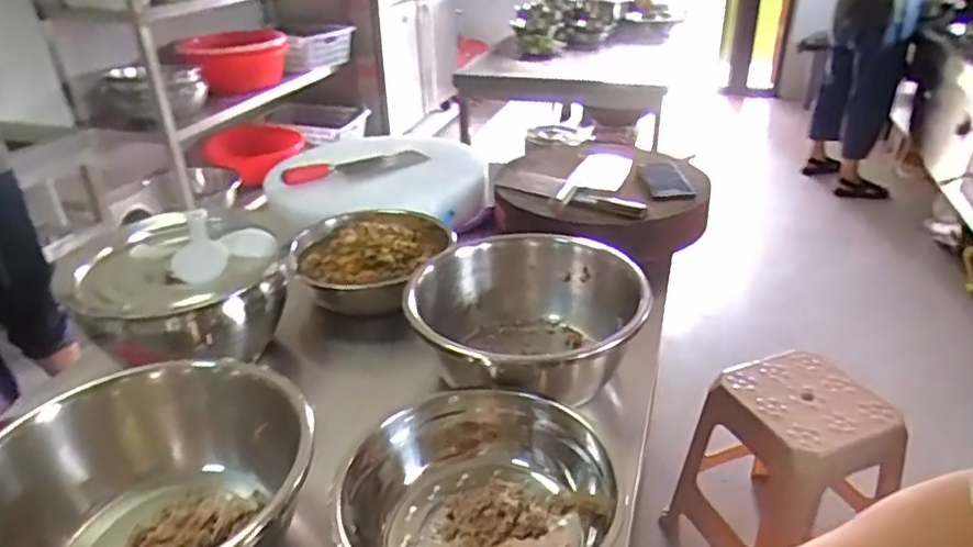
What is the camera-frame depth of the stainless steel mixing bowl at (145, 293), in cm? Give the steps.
Opposite edges: (52, 286), (291, 276)
Real size across the line of sight ≈ 32.4 cm
Size in pixels = √((291 − 52)² + (286 − 276)²) = 239 px
Focal length ≈ 660 px
Depth = focal length × real size / size in pixels = 660 × 32.4 / 239 = 89.5 cm
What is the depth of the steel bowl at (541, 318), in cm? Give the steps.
Opposite edges: (401, 306), (652, 306)
Real size across the line of sight ≈ 33.0 cm
Size in pixels = 652 − 401 = 251 px
Depth = focal length × real size / size in pixels = 660 × 33.0 / 251 = 86.8 cm
